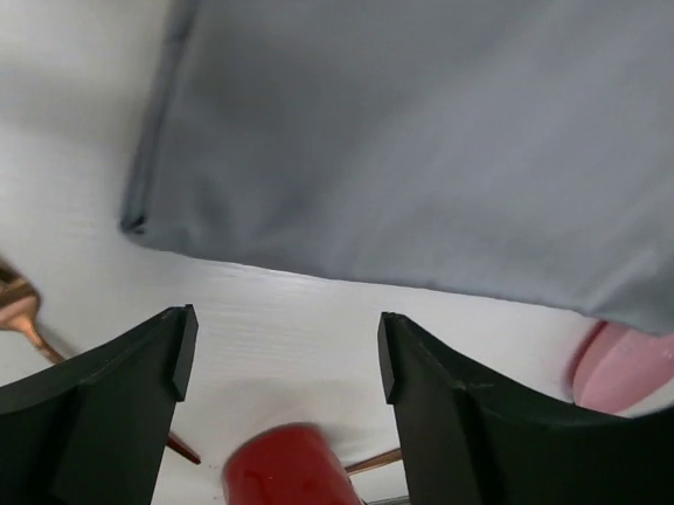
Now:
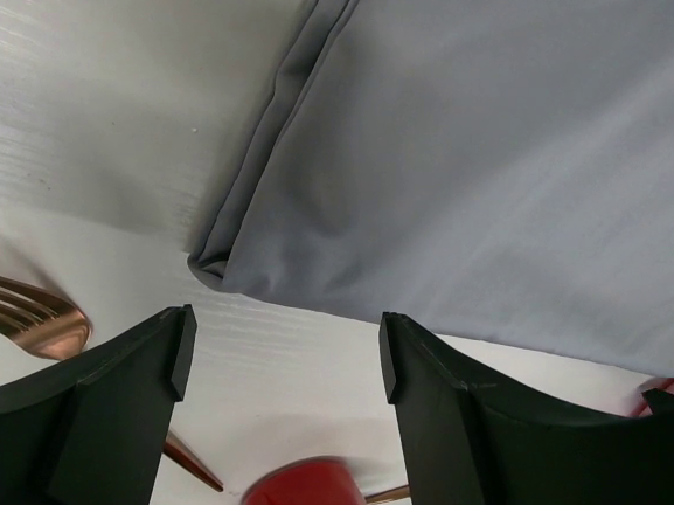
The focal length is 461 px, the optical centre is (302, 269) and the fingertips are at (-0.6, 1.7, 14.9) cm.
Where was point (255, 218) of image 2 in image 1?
[168, 176]
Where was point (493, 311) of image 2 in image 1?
[427, 258]
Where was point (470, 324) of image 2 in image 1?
[405, 271]
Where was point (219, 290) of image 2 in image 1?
[147, 247]
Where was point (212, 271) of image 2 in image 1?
[138, 231]
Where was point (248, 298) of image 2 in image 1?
[178, 255]
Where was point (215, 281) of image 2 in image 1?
[140, 237]
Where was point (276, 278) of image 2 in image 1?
[198, 232]
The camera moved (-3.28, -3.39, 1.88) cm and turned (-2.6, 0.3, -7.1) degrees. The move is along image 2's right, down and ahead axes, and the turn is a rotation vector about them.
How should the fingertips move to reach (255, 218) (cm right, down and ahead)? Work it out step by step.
Match in image 1: (168, 176)
Lens distortion: small
Without the rotation = (168, 176) rotated by (2.6, -0.3, 7.1) degrees = (178, 138)
Shift in y = 138 - 218 = -80 px
Pixels from centre = 138 - 269 = -131 px
Depth = (focal length · move down - pixels from centre · move ahead) / shift = (461 · (-3.39) - (-131) · 1.88) / (-80) = (-1562.79 - (-246.28)) / (-80) = -1316.51 / (-80) = 16.5 cm
Right of the camera = (x - centre x) · depth / focal length = (255 - 302) · 16.5 / 461 = -1.7 cm
Down from the camera = (y - centre y) · depth / focal length = (218 - 269) · 16.5 / 461 = -1.8 cm
From the fingertips = (right, down, depth) - fingertips = (-1.7, -1.8, 16.5) - (-0.6, 1.7, 14.9) = (-1.1, -3.5, 1.6) cm
Between the fingers? no
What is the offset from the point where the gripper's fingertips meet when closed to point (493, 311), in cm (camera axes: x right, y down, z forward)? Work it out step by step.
Match in image 1: (427, 258)
Lens distortion: small
Without the rotation = (427, 258) rotated by (2.6, -0.3, 7.1) degrees = (426, 253)
Shift in x = 426 - 493 = -67 px
Pixels from centre = 426 - 302 = 124 px
Depth = (focal length · move right - pixels from centre · move ahead) / shift = (461 · (-3.28) - 124 · 1.88) / (-67) = (-1512.08 - 233.12) / (-67) = -1745.2 / (-67) = 26.0 cm
Right of the camera = (x - centre x) · depth / focal length = (493 - 302) · 26.0 / 461 = 10.8 cm
Down from the camera = (y - centre y) · depth / focal length = (311 - 269) · 26.0 / 461 = 2.4 cm
From the fingertips = (right, down, depth) - fingertips = (10.8, 2.4, 26.0) - (-0.6, 1.7, 14.9) = (11.4, 0.7, 11.1) cm
Between the fingers? no
